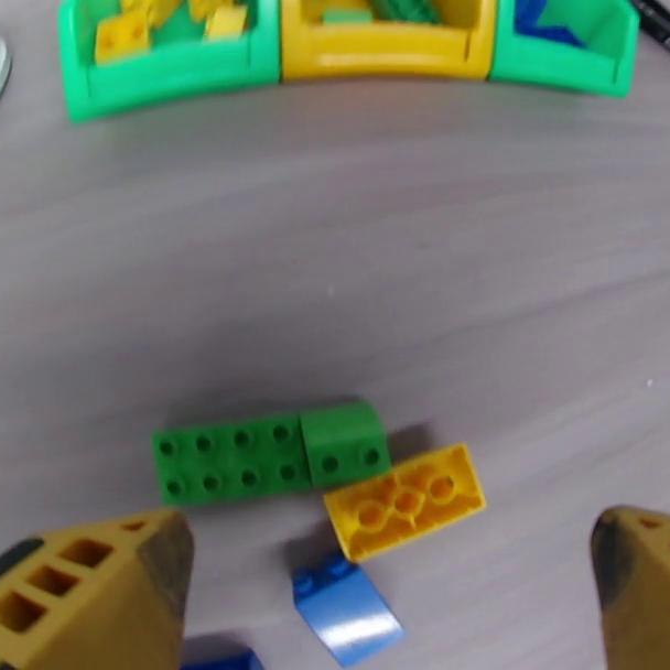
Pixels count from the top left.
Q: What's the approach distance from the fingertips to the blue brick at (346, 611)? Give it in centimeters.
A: approximately 2.5 centimeters
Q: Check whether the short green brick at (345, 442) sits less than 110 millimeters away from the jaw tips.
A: yep
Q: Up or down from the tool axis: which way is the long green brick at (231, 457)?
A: down
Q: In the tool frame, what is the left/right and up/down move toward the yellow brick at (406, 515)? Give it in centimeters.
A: right by 0.7 centimeters, down by 6.9 centimeters
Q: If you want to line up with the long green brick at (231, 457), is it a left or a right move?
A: left
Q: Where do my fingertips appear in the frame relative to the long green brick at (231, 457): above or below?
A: below
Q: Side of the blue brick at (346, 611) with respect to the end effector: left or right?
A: left
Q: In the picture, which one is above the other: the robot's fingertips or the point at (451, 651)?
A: the robot's fingertips
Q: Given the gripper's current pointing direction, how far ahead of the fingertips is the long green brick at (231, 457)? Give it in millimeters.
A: approximately 68 millimeters
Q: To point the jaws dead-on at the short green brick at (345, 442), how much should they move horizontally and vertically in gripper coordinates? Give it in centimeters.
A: left by 1.6 centimeters, down by 3.7 centimeters
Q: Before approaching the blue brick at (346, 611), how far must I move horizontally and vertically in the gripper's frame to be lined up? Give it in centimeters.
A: left by 1.7 centimeters, down by 8.7 centimeters
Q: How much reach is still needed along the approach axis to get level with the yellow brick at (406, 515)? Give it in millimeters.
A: approximately 63 millimeters
